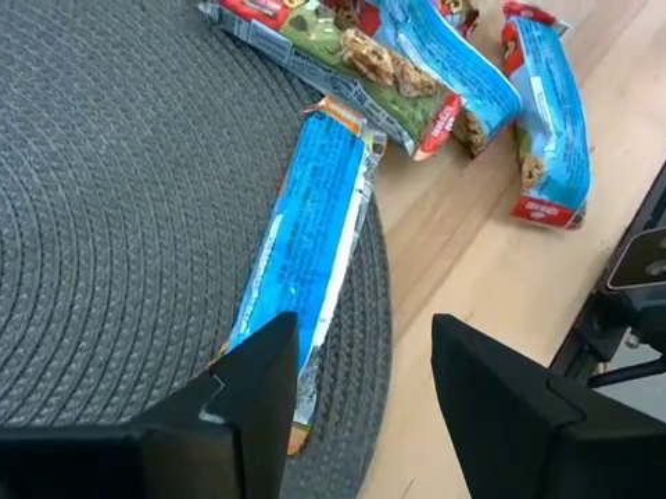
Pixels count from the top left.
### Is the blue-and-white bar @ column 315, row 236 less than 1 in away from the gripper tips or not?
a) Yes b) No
b

